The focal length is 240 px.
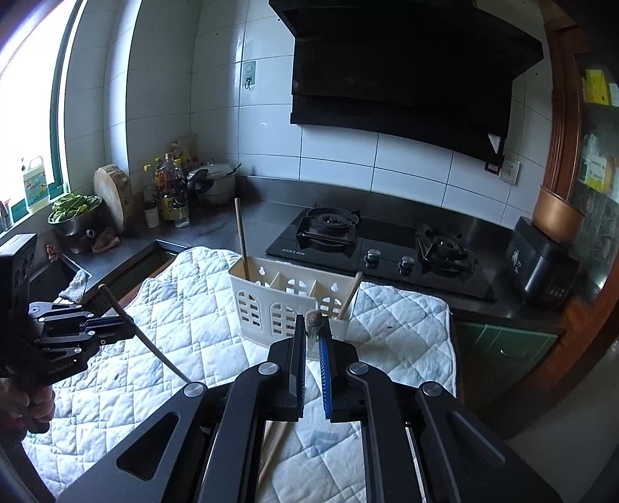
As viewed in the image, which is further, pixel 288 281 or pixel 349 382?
pixel 288 281

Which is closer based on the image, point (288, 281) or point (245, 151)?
point (288, 281)

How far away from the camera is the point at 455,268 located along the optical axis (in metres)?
0.697

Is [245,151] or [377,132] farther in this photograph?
[245,151]

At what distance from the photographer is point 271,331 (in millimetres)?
374

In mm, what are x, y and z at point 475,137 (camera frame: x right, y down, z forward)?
(650, -492, 661)

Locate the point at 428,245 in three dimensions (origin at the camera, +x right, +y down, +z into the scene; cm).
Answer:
(40.9, -6.2, 74.2)

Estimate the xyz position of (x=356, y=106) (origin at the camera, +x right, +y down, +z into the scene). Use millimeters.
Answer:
(185, -604, 761)

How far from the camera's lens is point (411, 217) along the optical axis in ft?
3.133

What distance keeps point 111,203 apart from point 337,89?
0.981m

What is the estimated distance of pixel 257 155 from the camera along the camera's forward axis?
1.044 meters

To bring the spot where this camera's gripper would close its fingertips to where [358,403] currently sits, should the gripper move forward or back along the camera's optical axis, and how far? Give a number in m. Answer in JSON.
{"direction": "back", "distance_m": 0.063}

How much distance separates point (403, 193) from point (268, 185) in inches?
24.35

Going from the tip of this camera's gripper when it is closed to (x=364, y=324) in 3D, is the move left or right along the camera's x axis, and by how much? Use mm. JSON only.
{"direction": "right", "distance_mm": 113}

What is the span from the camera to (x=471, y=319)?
21.41 inches

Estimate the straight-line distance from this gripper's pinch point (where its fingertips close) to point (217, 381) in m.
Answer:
0.295

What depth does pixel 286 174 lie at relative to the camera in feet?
3.468

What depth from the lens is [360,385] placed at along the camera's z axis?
72 millimetres

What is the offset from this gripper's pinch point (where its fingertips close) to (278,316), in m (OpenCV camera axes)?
(-0.046, 0.043, 0.222)

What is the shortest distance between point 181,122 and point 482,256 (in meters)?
1.569

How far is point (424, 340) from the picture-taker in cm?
42.3

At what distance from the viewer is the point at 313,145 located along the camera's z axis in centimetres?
95.1

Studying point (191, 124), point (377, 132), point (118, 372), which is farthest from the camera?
point (191, 124)

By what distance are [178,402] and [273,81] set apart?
3.799 ft

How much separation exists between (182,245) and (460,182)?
1.122 m

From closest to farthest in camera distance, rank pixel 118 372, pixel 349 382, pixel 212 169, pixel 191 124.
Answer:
1. pixel 349 382
2. pixel 118 372
3. pixel 212 169
4. pixel 191 124

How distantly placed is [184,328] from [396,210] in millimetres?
906
